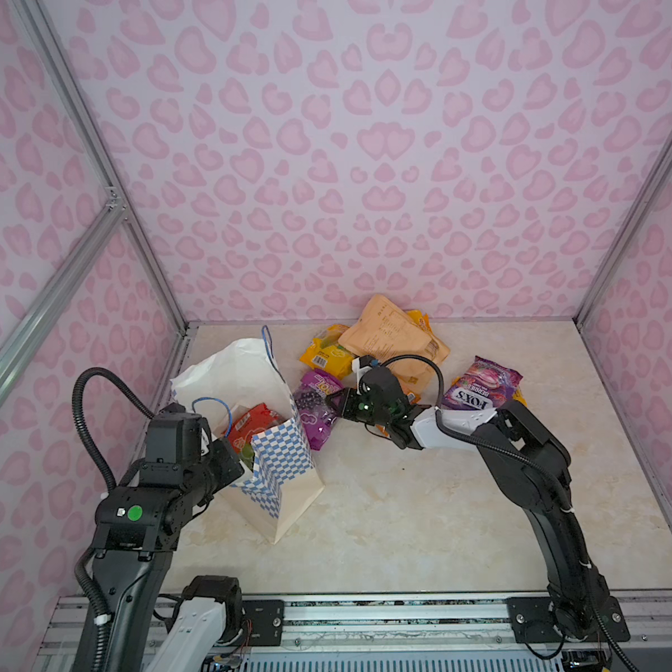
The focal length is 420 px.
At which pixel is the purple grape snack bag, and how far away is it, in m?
(318, 420), 0.923 m
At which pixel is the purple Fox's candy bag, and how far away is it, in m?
(484, 384), 0.986 m
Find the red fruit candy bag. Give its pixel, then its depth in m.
(244, 426), 0.929 m
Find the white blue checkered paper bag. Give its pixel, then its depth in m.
(283, 478), 0.812 m
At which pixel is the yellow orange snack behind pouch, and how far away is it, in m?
(415, 313), 1.178 m
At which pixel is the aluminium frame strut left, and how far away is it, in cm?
(115, 201), 91.5 cm
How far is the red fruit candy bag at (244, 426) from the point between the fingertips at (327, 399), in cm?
19.5
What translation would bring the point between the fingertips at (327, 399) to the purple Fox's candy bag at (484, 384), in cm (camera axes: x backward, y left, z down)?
-0.8, -36.8, -3.4
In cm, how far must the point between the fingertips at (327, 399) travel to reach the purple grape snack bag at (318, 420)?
7.0
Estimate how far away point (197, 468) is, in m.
0.562
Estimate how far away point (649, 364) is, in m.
1.009
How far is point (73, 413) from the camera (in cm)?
46.5
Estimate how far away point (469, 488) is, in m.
0.920
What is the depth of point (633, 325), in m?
1.063
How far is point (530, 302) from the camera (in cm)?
122.6
